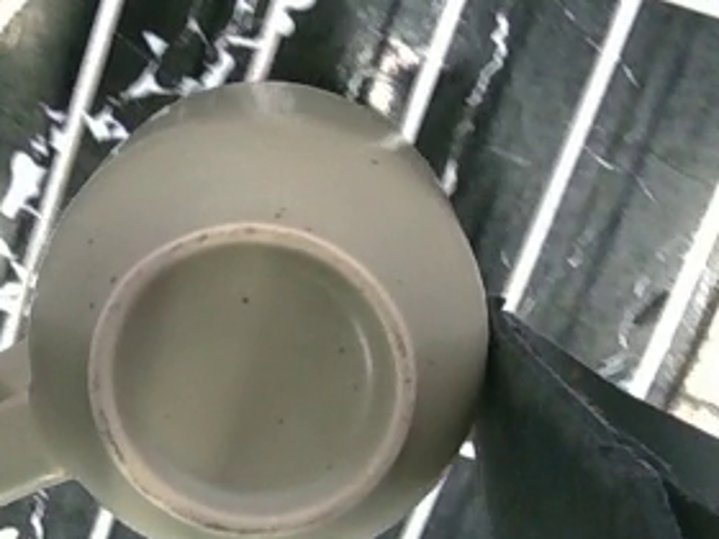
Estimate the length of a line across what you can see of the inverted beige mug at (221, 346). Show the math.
Actual size ≈ 5.7 cm
Endpoints: (53, 236), (431, 483)
Apparent size = √((431 − 53)² + (483 − 236)²) = 452 px
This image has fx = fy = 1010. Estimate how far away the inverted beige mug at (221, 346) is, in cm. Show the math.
Depth = focal length × actual size ÷ apparent size = 1010 × 5.7 ÷ 452 = 12.7 cm
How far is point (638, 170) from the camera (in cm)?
21.0
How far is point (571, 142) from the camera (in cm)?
21.0
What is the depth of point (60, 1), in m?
0.212
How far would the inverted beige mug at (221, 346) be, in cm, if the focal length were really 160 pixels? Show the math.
Depth = focal length × actual size ÷ apparent size = 160 × 5.7 ÷ 452 = 2.0 cm
